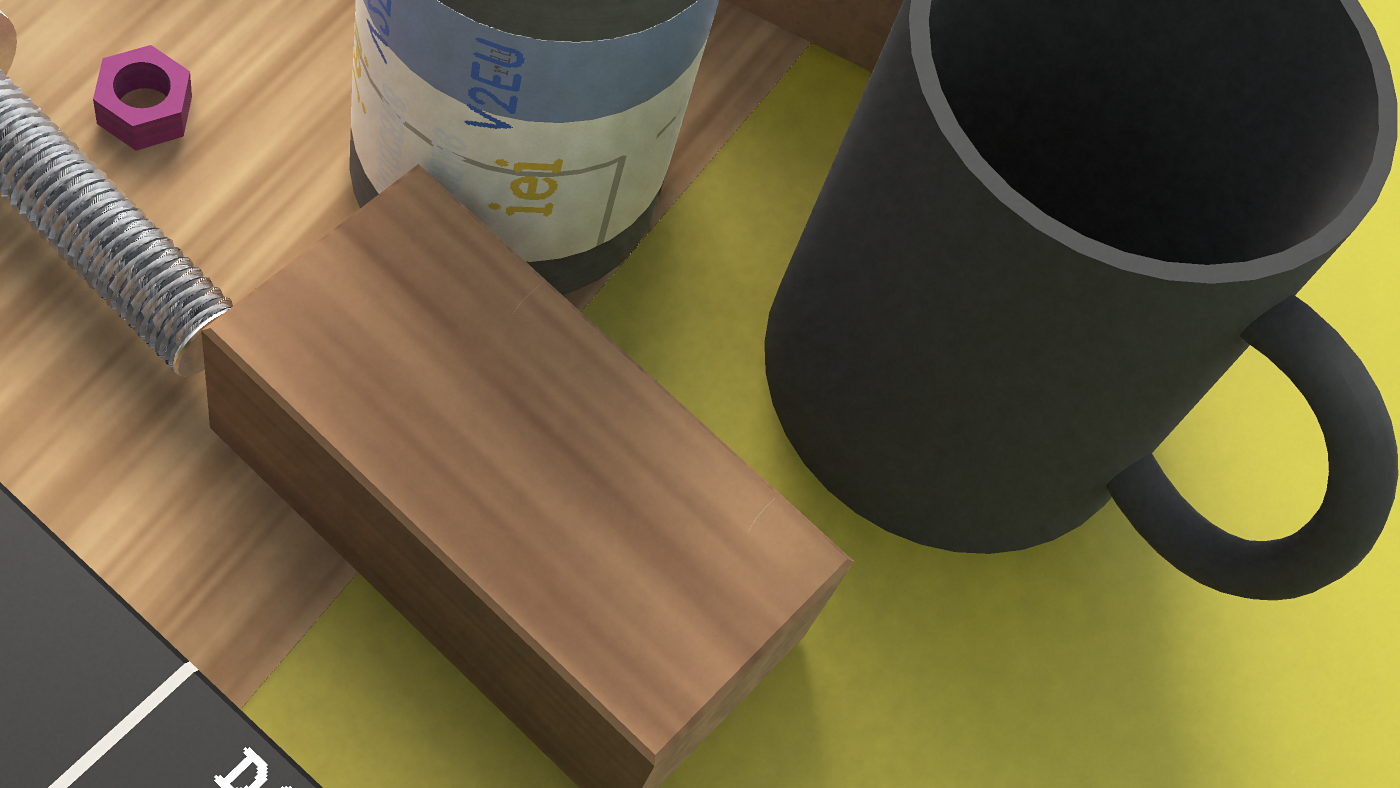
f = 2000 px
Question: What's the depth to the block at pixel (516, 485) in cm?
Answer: 31.6 cm

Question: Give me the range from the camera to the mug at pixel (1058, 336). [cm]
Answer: 29.6 cm

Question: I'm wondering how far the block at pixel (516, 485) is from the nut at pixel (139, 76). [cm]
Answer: 12.3 cm

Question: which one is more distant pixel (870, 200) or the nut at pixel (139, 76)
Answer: The nut at pixel (139, 76)

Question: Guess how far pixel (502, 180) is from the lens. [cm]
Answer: 33.7 cm

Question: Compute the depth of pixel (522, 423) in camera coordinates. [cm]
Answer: 32.1 cm

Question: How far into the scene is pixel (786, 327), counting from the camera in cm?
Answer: 36.1 cm

